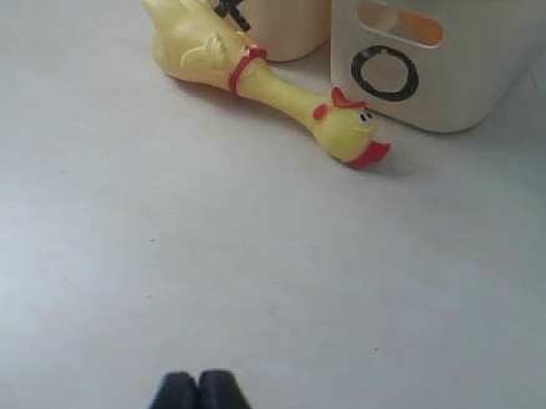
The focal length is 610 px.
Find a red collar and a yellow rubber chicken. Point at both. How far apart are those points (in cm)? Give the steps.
Red collar: pixel (256, 52), depth ≈ 58.4 cm
Yellow rubber chicken: pixel (197, 48), depth ≈ 58.4 cm
Offset in the image plane ≈ 5.6 cm
Depth offset = 58.4 − 58.4 = 0.0 cm
Total distance = √(offset in the image plane² + depth offset²) = √(5.6² + 0.0²) = 5.6 cm
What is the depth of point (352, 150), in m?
0.537
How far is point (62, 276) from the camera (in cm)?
51.7
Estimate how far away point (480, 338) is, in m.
0.444
